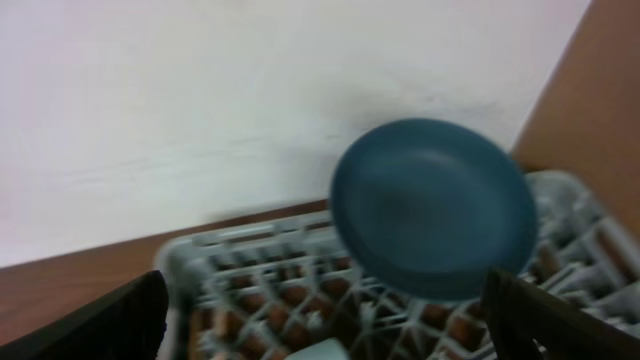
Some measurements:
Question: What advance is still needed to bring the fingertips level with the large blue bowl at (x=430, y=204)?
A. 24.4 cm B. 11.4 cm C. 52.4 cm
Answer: A.

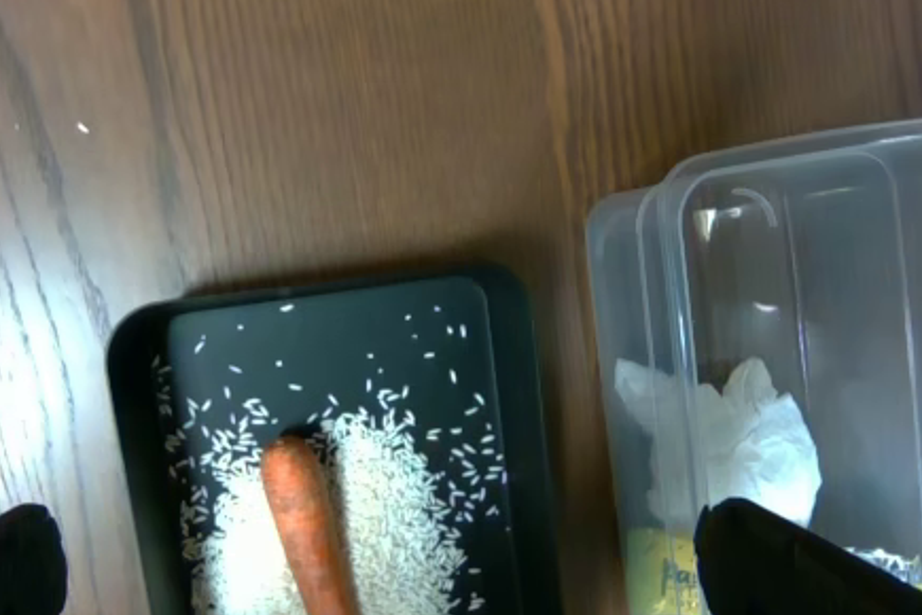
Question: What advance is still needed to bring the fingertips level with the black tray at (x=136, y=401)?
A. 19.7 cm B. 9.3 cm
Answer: A.

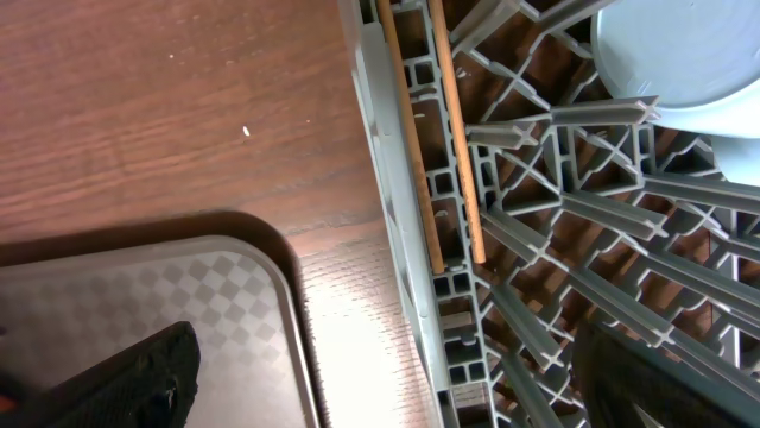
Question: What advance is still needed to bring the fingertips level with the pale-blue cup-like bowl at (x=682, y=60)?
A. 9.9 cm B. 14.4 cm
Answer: A.

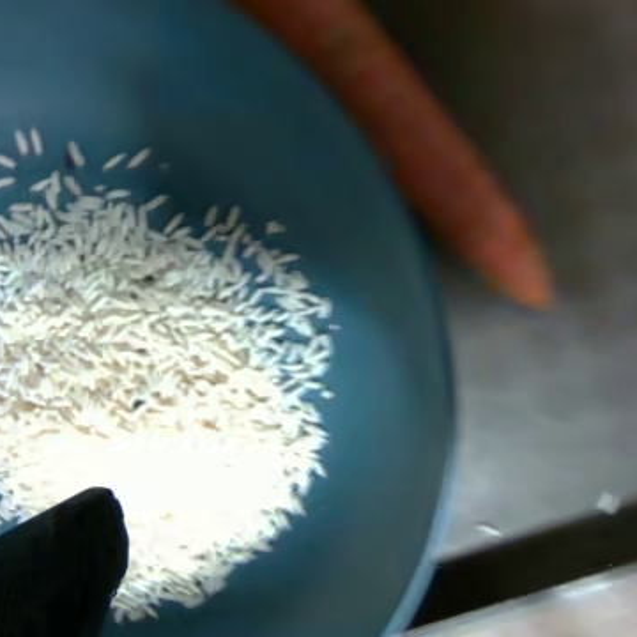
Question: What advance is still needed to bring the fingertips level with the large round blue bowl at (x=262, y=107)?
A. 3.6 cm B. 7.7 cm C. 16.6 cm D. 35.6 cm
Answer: B.

